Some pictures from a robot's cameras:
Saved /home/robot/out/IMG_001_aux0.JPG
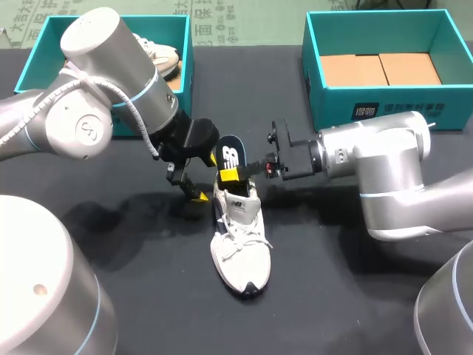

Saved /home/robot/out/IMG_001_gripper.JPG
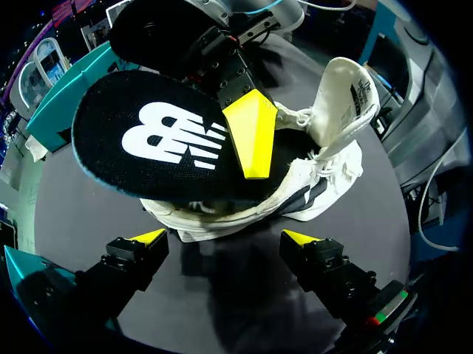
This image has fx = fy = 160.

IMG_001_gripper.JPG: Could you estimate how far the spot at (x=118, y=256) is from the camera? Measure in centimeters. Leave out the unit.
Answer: 6
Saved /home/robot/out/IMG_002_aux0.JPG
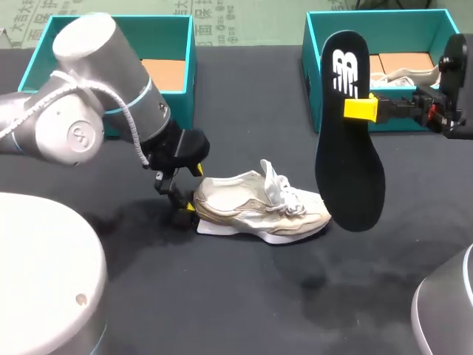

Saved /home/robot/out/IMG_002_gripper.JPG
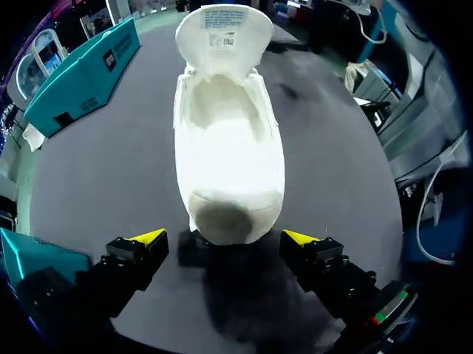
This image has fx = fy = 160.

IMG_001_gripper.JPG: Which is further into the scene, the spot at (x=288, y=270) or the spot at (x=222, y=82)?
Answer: spot at (x=288, y=270)
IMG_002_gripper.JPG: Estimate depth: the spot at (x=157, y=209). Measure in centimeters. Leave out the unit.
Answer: 18
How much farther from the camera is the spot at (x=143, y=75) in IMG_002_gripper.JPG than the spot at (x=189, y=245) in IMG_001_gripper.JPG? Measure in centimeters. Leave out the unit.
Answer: 10
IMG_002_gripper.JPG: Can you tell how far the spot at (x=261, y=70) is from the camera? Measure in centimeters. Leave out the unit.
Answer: 28
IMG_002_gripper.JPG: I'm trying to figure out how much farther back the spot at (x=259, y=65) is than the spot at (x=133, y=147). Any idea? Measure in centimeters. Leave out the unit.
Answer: 9
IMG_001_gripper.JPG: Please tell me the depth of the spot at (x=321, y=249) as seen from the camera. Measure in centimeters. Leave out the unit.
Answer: 7
